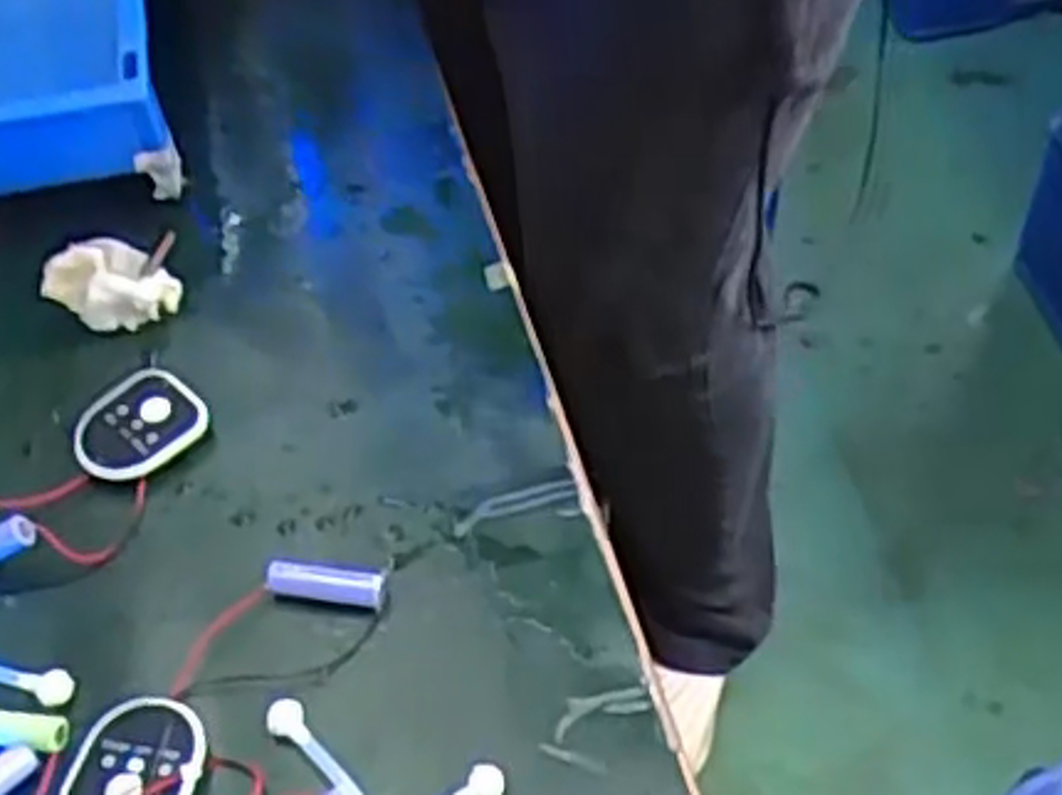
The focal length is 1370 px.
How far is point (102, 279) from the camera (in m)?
0.703
